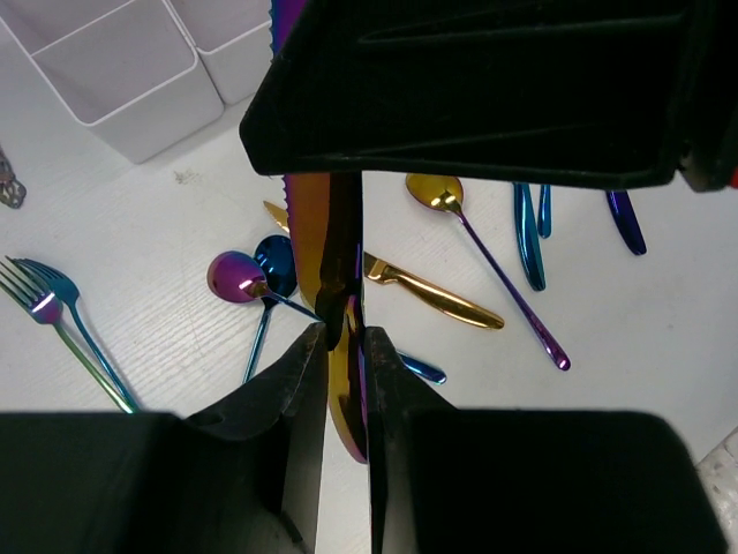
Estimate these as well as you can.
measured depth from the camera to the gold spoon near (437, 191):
37 cm
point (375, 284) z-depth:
37 cm
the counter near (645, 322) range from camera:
37 cm
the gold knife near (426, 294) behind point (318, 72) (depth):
28 cm
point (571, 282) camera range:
37 cm
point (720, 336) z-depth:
37 cm
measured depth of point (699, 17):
6 cm
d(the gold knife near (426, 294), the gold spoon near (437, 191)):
9 cm
